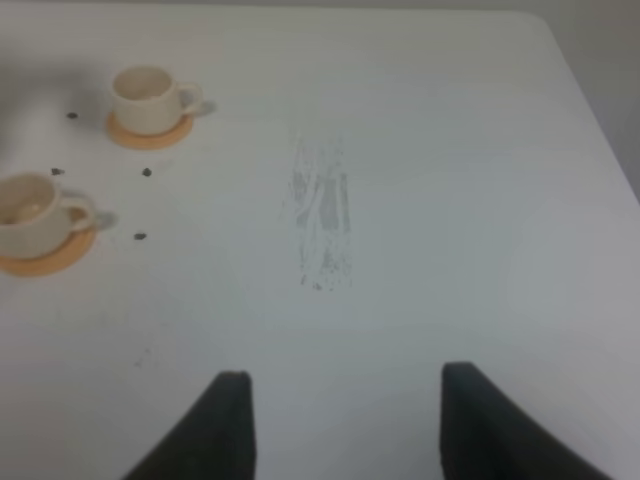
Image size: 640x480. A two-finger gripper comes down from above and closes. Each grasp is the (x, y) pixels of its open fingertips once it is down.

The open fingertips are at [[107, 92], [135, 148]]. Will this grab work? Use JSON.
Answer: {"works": true}

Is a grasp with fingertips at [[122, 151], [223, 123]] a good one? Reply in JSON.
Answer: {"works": false, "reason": "slips"}

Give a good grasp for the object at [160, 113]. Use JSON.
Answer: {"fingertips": [[108, 121], [206, 96]]}

